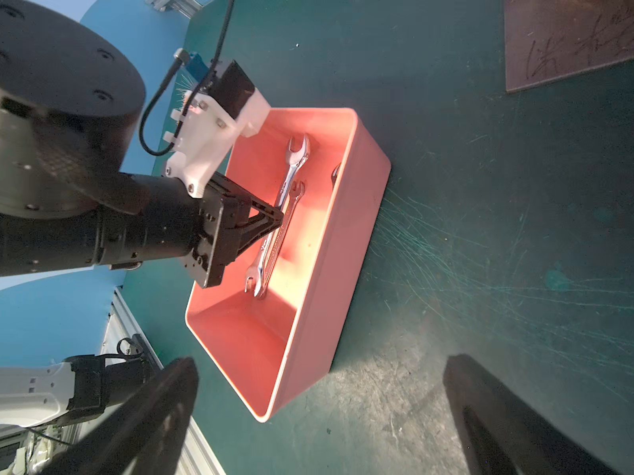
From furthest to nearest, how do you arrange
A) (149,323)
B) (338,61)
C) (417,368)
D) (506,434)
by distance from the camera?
(149,323) > (338,61) > (417,368) > (506,434)

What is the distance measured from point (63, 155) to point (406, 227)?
0.765 ft

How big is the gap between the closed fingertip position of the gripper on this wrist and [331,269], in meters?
0.125

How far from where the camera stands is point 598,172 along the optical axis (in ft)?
0.559

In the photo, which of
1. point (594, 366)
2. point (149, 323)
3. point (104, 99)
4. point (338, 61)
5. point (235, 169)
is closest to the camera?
point (104, 99)

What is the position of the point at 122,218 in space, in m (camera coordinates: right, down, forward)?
(-0.123, -0.011, 0.165)

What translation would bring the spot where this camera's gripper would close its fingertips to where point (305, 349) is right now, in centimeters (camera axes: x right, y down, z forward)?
(-0.8, 3.7, 12.3)

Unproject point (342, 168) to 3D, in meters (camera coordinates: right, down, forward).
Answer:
(0.019, -0.046, 0.192)

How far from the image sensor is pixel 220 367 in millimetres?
244

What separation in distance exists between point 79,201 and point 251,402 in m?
0.177

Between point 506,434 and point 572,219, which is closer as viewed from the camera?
point 506,434

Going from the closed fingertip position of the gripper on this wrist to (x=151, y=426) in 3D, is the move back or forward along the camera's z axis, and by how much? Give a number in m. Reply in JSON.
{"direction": "back", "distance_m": 0.027}

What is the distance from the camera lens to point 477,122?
21.7 cm

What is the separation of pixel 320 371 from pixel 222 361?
0.092 m

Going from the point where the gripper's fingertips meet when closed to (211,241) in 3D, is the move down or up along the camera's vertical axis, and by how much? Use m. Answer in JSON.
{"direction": "up", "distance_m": 0.046}

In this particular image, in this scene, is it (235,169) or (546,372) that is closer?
(546,372)

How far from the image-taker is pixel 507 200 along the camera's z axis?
0.198 meters

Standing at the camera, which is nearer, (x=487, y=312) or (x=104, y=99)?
(x=104, y=99)

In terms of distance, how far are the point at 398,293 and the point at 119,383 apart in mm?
520

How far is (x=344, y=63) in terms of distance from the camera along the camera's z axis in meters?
0.315

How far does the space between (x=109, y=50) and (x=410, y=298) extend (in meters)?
0.255

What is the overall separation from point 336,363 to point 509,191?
205mm

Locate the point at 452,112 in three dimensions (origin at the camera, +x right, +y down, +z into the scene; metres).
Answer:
(0.117, -0.101, 0.230)

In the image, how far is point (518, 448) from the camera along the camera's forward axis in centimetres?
7.1

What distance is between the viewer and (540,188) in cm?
18.8

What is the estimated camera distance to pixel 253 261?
340 mm

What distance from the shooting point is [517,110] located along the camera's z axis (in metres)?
0.201
